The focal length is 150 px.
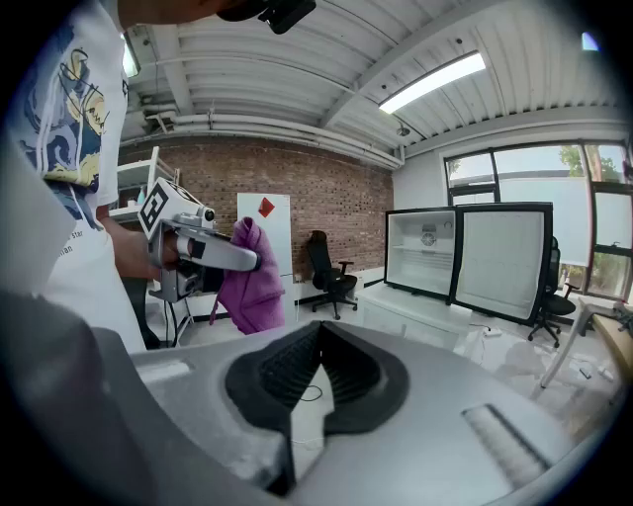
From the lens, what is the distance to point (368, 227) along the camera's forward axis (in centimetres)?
264.0

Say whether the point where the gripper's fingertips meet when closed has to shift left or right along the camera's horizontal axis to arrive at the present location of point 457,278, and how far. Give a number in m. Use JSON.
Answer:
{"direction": "right", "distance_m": 0.566}

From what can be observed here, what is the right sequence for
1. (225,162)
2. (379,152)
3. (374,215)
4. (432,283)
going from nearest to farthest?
(432,283) → (225,162) → (379,152) → (374,215)

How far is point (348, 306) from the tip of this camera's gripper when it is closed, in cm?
200.0

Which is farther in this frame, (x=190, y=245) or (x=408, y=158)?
(x=408, y=158)

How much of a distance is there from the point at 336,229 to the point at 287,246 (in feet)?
3.660

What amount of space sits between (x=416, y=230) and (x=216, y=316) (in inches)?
84.68

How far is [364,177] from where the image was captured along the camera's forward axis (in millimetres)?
2534

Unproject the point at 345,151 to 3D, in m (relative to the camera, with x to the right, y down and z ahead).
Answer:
(0.403, -1.593, 2.150)

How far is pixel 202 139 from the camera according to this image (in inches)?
52.69

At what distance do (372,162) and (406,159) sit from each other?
0.802 meters

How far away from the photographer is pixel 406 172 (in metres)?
2.604

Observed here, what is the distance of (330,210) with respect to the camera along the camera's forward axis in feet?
7.356

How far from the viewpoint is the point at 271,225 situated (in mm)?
1300

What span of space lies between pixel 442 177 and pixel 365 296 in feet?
8.969

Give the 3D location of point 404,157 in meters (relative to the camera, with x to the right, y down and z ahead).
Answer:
(1.627, -1.810, 2.432)

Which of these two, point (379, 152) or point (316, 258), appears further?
point (379, 152)

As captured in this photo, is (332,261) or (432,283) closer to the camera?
(432,283)

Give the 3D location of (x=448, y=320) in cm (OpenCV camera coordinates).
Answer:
(48.6, 27.0, 43.5)

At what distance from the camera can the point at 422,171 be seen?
2.314 m

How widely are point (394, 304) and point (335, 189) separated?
204.4cm

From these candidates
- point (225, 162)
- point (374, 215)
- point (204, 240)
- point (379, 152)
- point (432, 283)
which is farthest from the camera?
point (374, 215)

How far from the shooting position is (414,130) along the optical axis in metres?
1.819

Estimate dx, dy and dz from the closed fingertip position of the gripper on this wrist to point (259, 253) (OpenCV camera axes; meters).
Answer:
(-0.063, -0.049, 0.059)

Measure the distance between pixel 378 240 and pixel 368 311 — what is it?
7.531 feet

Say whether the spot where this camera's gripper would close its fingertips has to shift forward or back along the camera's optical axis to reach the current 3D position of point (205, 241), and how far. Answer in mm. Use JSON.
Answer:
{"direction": "forward", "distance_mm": 34}

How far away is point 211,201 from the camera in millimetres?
1492
